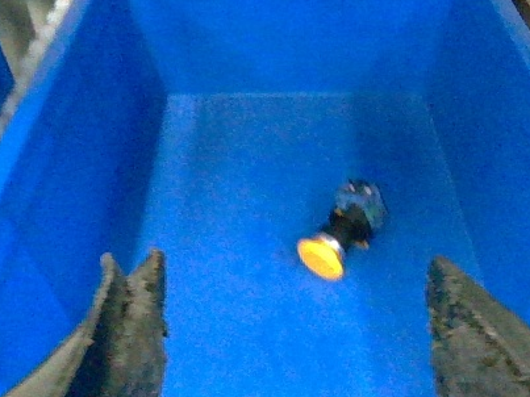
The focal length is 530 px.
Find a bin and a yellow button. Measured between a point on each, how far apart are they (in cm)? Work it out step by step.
Bin: pixel (215, 87), depth ≈ 58.9 cm
Yellow button: pixel (320, 256), depth ≈ 41.1 cm
Gap across the image ≈ 18.2 cm
Depth gap = 58.9 − 41.1 = 17.8 cm
Distance = √(gap across the image² + depth gap²) = √(18.2² + 17.8²) = 25.5 cm
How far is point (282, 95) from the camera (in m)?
0.587
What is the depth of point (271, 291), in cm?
41.8
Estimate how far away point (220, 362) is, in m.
0.380
